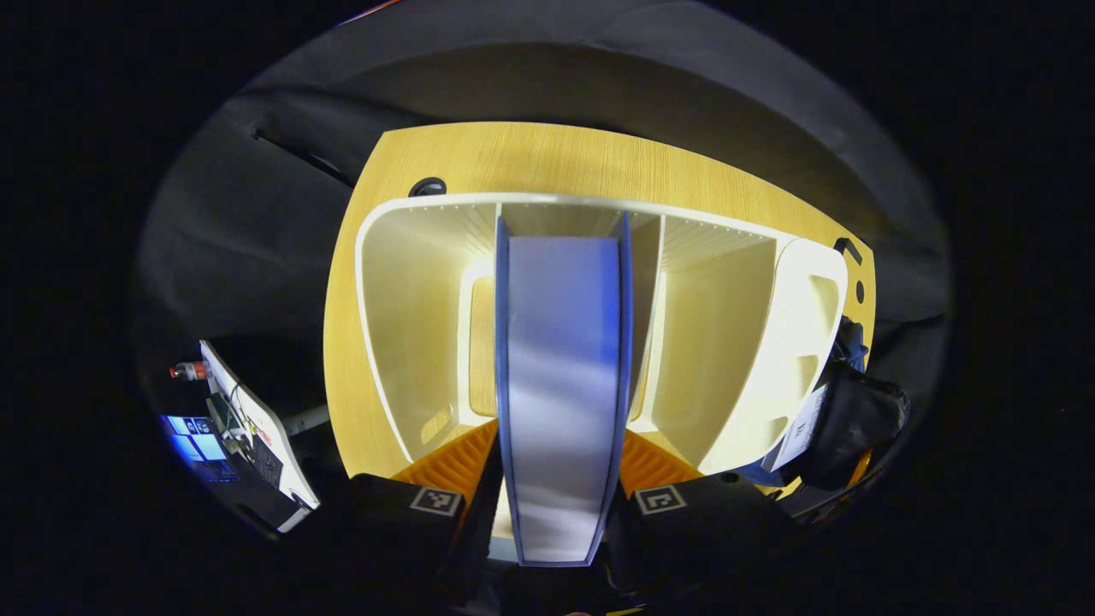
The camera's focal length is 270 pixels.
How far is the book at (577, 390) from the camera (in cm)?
9.3
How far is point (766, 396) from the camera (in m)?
0.145
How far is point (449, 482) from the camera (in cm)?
7.8
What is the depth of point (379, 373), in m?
0.143
